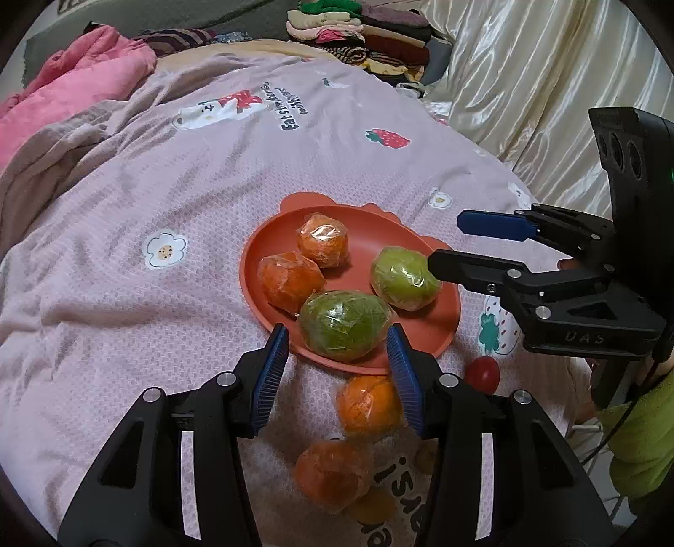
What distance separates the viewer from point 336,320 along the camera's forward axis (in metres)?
0.130

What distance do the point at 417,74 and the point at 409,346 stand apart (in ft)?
6.199

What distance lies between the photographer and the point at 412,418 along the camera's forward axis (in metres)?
0.073

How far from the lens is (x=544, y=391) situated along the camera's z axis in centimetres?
16.3

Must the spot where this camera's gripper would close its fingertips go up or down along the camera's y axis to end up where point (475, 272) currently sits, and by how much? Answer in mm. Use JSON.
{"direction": "up", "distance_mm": 33}

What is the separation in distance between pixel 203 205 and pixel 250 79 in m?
0.443

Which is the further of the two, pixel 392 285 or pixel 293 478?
pixel 392 285

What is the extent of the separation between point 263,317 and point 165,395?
0.268 feet

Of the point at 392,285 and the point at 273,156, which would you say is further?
the point at 273,156

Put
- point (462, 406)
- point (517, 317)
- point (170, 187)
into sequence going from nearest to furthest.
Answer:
1. point (462, 406)
2. point (517, 317)
3. point (170, 187)

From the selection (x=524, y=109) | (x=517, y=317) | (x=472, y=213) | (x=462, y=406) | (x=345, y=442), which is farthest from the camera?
(x=524, y=109)

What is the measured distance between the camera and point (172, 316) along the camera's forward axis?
13.5cm

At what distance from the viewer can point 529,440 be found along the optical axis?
0.144ft

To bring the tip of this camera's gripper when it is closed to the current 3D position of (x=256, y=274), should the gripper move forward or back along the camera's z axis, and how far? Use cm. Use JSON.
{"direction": "forward", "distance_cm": 3.8}

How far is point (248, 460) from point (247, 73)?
26.69 inches

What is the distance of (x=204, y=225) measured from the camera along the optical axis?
182 millimetres

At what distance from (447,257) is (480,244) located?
152 mm

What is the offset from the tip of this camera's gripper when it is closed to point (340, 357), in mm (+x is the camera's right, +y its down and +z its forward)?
(2, 12, 2)

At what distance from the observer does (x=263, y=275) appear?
0.502 feet

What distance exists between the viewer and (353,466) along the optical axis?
0.331ft

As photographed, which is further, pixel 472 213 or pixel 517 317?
pixel 472 213

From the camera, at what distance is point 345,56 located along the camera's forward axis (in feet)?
3.611

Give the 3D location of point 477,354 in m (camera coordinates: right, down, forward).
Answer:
(0.111, 0.067, 0.177)

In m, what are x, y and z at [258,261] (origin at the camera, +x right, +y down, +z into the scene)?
(-0.054, -0.005, 0.173)

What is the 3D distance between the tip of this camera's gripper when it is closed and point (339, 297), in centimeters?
2.1

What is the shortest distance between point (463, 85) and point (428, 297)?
4.870 ft

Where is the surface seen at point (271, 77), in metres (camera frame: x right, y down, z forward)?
(-0.152, -0.442, 0.462)
